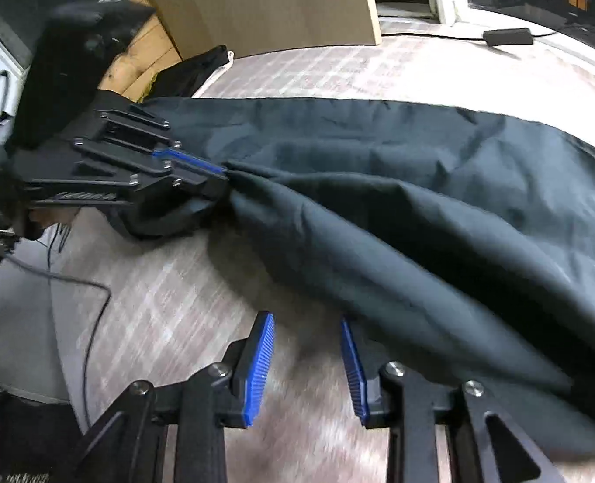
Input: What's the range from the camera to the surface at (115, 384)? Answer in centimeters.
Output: 18.5
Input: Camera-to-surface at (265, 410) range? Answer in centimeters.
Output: 13.4
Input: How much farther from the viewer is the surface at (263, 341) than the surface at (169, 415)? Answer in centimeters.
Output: 3.6
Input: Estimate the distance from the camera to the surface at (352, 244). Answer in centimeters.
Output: 11.2
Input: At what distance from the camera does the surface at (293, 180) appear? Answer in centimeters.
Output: 14.8
